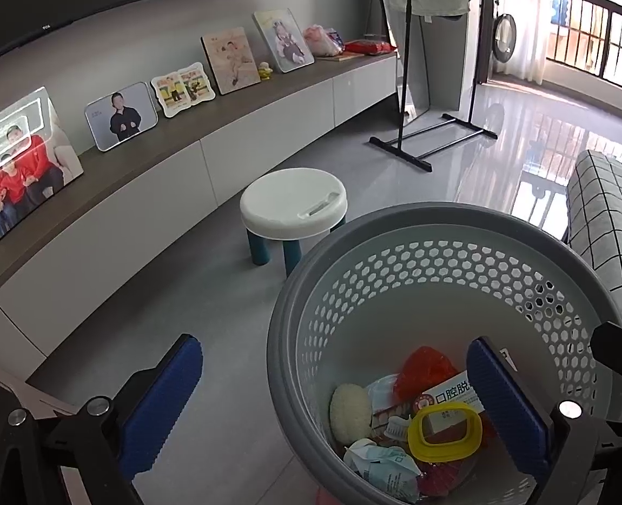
I want to know how far the spot at <199, 91> is from the camera. Report lengths in centimetres. 78.8
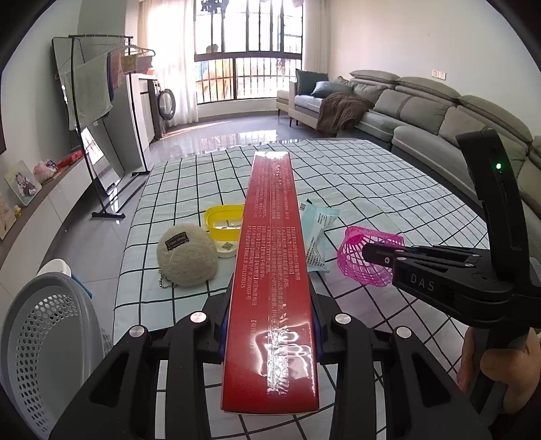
I want to know how far the spot at <337, 221> is from the camera. Report lengths in centimetres. 28.6
